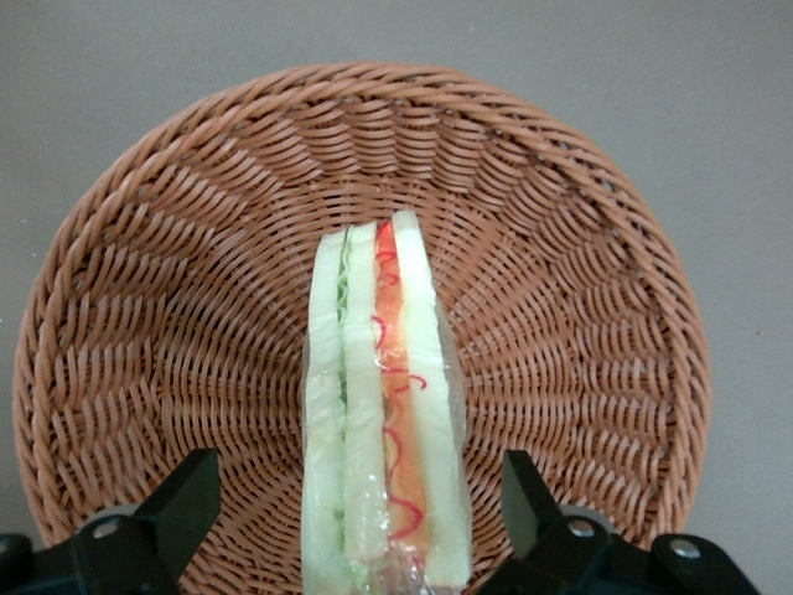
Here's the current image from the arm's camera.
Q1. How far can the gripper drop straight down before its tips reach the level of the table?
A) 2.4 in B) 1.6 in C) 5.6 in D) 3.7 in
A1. D)

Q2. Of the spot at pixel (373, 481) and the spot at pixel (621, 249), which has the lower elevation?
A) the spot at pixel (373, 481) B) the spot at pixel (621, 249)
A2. B)

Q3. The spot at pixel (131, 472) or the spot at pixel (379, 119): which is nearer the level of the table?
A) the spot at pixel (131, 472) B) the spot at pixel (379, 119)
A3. A)

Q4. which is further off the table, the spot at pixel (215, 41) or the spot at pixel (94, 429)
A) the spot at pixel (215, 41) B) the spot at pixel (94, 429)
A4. B)

